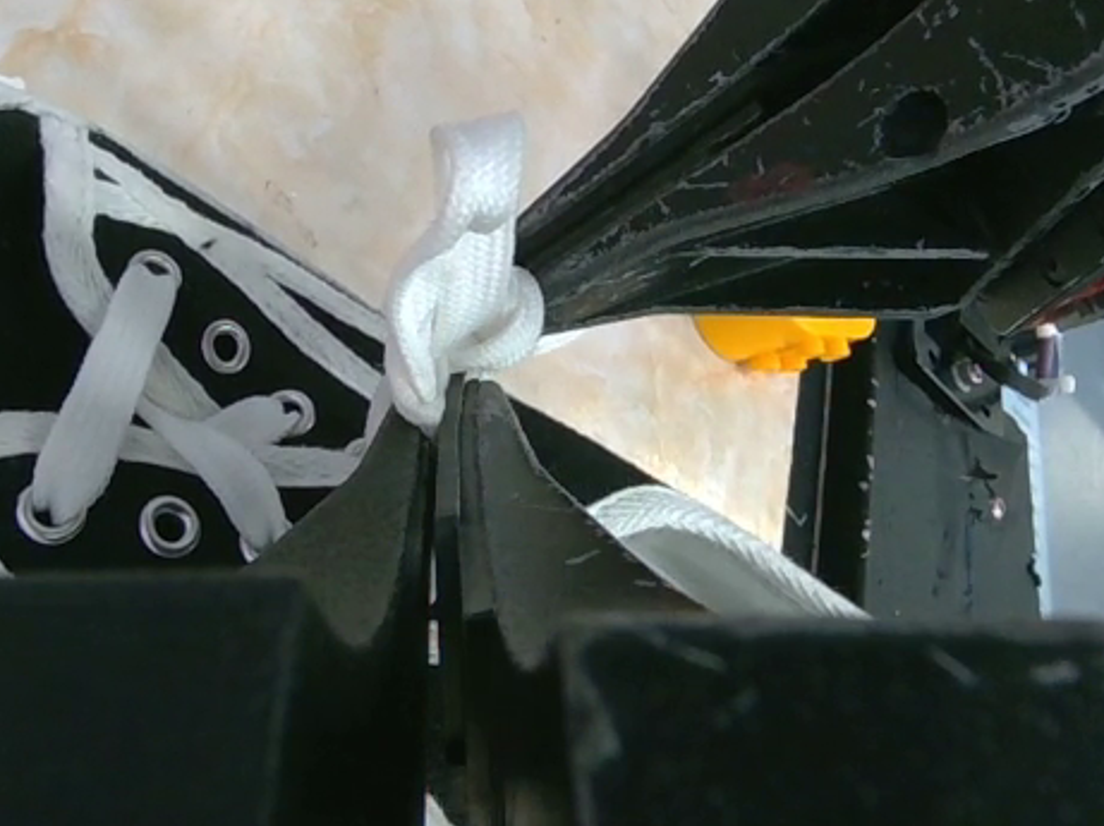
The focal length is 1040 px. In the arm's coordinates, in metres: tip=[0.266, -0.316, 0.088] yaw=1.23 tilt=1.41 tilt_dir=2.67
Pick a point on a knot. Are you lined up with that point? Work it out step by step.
Knot: at (468, 295)
Going straight down, the gripper lands at: (219, 515)
Error right in the image ≈ -0.007 m (measured in the arm's xy plane; from this camera angle, the point appears right of the landing spot)
Error up in the image ≈ 0.010 m
Image right, in the arm's axes = (cos(yaw), sin(yaw)) = (cos(1.23), sin(1.23)) = (0.334, 0.942)
Image up, in the arm's axes = (-sin(yaw), cos(yaw)) = (-0.942, 0.334)
Move = error right × image right + error up × image up = -0.007 × (0.334, 0.942) + 0.010 × (-0.942, 0.334) = (-0.012, -0.003) m
Target = tip + move = (0.266, -0.316) + (-0.012, -0.003) = (0.254, -0.319) m
Distance to move = √((-0.012)² + (-0.003)²) = 0.012 m
Lined up (within 0.02 m)? 0.012 < 0.02, so yes
